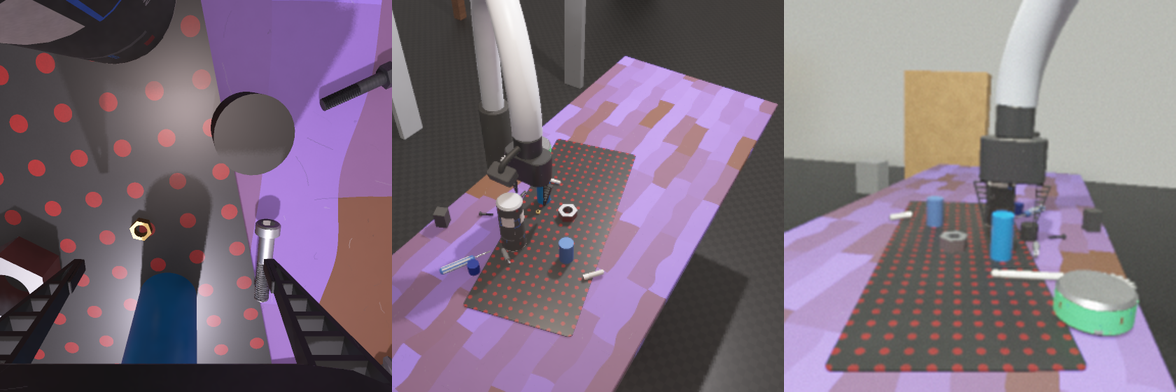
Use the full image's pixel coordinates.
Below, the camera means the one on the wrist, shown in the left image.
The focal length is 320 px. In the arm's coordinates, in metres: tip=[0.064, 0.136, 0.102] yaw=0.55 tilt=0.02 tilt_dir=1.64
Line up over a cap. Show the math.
Cap: pixel (252, 132)
Where the gripper would land: (178, 225)
Offset right in the picture ≈ 0.031 m
Offset up in the picture ≈ 0.051 m
Picture right, in the arm's axes = (cos(yaw), sin(yaw)) = (cos(0.55), sin(0.55)) = (0.853, 0.523)
Picture up, in the arm's axes = (-sin(yaw), cos(yaw)) = (-0.523, 0.853)
Move = offset right × picture right + offset up × picture up = 0.031 × (0.853, 0.523) + 0.051 × (-0.523, 0.853) = (0.000, 0.060) m
New position = tip + move = (0.064, 0.136) + (0.000, 0.060) = (0.064, 0.196) m
Length of the move = √(0.000² + 0.060²) = 0.060 m
Lined up already (within 0.02 m)? 0.060 ≥ 0.02, so no
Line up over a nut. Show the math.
Nut: pixel (140, 234)
Where the gripper would land: (178, 225)
Offset right in the picture ≈ -0.019 m
Offset up in the picture ≈ -0.004 m
Picture right, in the arm's axes = (cos(yaw), sin(yaw)) = (cos(0.55), sin(0.55)) = (0.853, 0.523)
Picture up, in the arm's axes = (-sin(yaw), cos(yaw)) = (-0.523, 0.853)
Move = offset right × picture right + offset up × picture up = -0.019 × (0.853, 0.523) + (-0.004) × (-0.523, 0.853) = (-0.014, -0.013) m
New position = tip + move = (0.064, 0.136) + (-0.014, -0.013) = (0.050, 0.123) m
Length of the move = √((-0.014)² + (-0.013)²) = 0.019 m
Lined up already (within 0.02 m)? 0.019 < 0.02, so yes
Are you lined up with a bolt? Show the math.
Bolt: pixel (265, 252)
Where the gripper would land: (178, 225)
Offset right in the picture ≈ 0.043 m
Offset up in the picture ≈ -0.011 m
Picture right, in the arm's axes = (cos(yaw), sin(yaw)) = (cos(0.55), sin(0.55)) = (0.853, 0.523)
Picture up, in the arm's axes = (-sin(yaw), cos(yaw)) = (-0.523, 0.853)
Move = offset right × picture right + offset up × picture up = 0.043 × (0.853, 0.523) + (-0.011) × (-0.523, 0.853) = (0.042, 0.013) m
New position = tip + move = (0.064, 0.136) + (0.042, 0.013) = (0.106, 0.149) m
Length of the move = √(0.042² + 0.013²) = 0.044 m
Lined up (within 0.02 m)? 0.044 ≥ 0.02, so no
